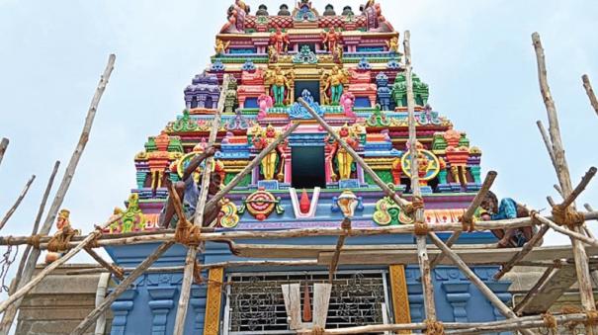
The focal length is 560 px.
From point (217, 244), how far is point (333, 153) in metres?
2.75

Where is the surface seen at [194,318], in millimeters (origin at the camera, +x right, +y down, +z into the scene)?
(-1429, 2063, 7680)

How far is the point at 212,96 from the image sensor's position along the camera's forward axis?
1170 centimetres

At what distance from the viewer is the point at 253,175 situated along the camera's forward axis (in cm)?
945

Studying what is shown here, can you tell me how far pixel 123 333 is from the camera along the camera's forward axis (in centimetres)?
766

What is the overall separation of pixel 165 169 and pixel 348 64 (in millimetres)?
5233

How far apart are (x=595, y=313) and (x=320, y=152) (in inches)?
233

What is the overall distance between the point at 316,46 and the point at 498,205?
24.9 feet

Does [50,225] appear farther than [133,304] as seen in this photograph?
No

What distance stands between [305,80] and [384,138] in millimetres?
3007

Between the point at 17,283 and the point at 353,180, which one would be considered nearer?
the point at 17,283

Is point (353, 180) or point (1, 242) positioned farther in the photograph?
point (353, 180)

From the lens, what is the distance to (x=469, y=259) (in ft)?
21.2

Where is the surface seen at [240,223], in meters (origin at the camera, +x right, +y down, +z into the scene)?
(-0.87, 0.84, 8.37)

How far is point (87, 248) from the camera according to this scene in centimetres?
580

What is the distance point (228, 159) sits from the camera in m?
9.89

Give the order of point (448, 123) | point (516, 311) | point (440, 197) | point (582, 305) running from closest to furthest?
point (582, 305)
point (516, 311)
point (440, 197)
point (448, 123)

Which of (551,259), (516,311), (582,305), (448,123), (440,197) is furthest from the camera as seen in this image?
(448,123)

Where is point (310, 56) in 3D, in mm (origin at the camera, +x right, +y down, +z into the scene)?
(266, -2485, 12633)

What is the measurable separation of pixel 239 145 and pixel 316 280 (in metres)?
3.27

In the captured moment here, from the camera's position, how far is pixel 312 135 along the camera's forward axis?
9945 mm

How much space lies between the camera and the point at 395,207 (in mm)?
8469

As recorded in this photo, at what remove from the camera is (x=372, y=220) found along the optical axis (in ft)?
27.5
